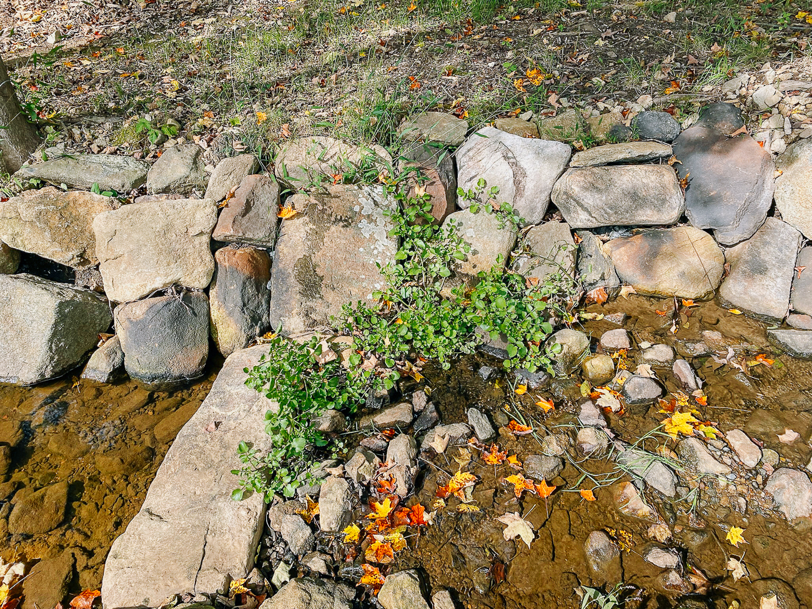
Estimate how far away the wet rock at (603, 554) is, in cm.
229.7
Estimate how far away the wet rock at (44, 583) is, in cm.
241.8
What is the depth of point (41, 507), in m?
2.688
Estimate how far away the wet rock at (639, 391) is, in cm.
295.3
